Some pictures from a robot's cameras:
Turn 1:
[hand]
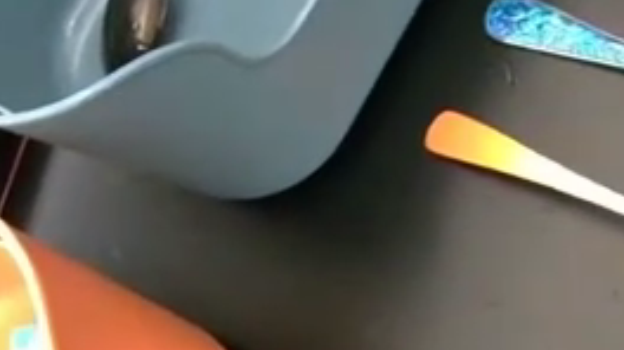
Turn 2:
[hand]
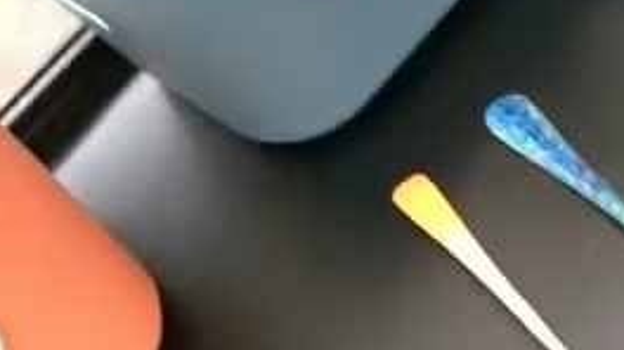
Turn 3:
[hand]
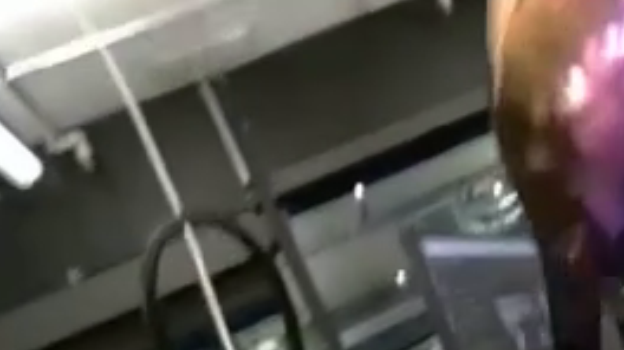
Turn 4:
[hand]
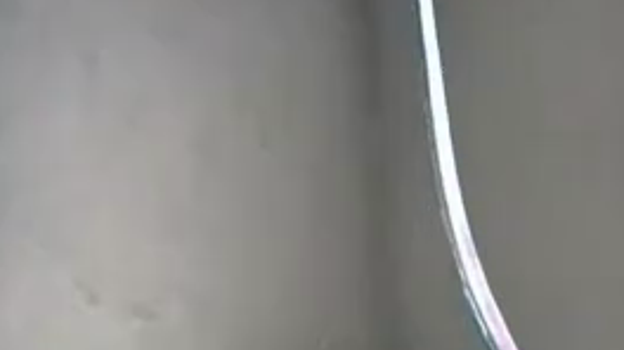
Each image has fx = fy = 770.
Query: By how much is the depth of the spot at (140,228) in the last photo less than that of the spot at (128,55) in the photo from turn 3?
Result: 278.4 centimeters
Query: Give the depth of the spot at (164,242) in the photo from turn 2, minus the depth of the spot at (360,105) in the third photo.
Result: -287.8 centimeters
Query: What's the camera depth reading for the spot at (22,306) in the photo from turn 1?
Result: 32.9 centimeters
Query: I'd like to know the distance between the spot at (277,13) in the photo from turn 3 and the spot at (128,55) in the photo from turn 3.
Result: 56.8 centimeters
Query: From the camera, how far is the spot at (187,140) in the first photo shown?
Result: 23.4 centimeters
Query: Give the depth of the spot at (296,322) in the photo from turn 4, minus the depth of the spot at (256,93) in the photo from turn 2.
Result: -18.0 centimeters
